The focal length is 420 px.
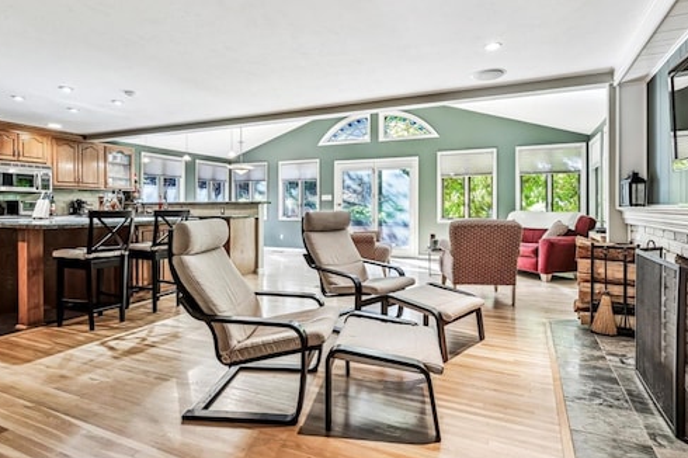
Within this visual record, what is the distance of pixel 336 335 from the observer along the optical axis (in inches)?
135

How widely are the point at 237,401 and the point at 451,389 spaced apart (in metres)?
1.23

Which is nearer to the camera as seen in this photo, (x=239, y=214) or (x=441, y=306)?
(x=441, y=306)

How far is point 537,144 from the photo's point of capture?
8158 mm

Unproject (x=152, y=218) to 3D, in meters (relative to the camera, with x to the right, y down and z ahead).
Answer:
(-2.17, -0.13, 4.76)

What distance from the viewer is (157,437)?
2011 millimetres

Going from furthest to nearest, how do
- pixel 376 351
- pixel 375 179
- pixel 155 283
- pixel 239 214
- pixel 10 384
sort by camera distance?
pixel 375 179, pixel 239 214, pixel 155 283, pixel 10 384, pixel 376 351

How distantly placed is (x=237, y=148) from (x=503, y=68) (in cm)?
803

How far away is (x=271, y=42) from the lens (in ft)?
11.2

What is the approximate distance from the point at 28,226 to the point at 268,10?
8.95ft

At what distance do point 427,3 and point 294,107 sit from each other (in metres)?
3.19

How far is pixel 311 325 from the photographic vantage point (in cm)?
234

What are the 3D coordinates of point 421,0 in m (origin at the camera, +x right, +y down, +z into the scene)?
(0.50, -1.48, 2.68)

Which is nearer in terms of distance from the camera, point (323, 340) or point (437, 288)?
point (323, 340)

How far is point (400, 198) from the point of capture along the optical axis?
31.4 ft

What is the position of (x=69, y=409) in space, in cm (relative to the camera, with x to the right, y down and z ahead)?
(-145, 95, 228)

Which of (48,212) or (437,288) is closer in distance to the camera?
(437,288)

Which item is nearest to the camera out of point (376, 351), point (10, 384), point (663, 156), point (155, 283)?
point (376, 351)

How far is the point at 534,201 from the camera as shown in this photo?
8.25 metres

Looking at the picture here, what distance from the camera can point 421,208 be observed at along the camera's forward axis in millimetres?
9263

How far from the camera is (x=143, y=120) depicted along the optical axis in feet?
20.8

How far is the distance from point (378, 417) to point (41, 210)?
417 centimetres

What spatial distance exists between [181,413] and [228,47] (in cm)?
278
